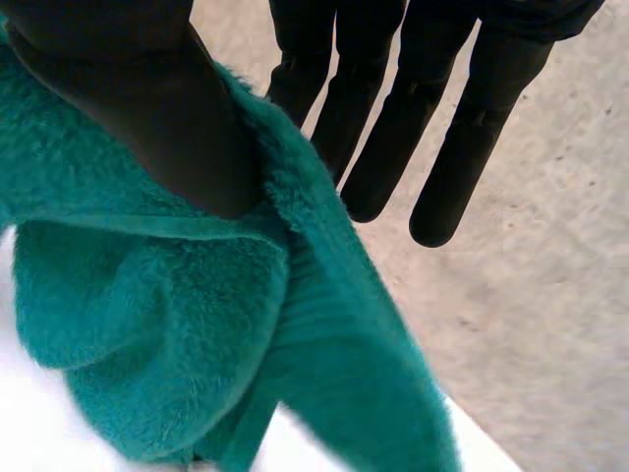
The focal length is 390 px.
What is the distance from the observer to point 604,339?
52.3 centimetres

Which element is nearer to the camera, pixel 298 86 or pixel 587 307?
pixel 298 86

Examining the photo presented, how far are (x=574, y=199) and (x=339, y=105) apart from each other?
504 millimetres

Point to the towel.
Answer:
[148,296]

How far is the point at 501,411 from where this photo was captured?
58.7 centimetres

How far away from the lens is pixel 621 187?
1.592ft

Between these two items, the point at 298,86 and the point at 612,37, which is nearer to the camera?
the point at 298,86

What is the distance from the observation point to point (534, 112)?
0.515 meters

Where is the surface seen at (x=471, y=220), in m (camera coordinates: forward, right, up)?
(0.574, 0.238, 0.018)

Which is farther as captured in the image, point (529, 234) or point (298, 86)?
point (529, 234)

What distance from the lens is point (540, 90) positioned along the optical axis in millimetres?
507

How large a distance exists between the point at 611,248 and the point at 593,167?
109mm

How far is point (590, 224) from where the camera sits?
0.507m

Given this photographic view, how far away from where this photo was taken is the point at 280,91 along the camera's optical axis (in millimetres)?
139

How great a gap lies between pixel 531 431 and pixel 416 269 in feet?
0.948

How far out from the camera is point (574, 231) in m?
0.516

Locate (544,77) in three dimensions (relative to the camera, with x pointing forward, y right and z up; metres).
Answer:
(0.501, 0.306, 0.203)

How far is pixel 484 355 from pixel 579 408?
13.8cm
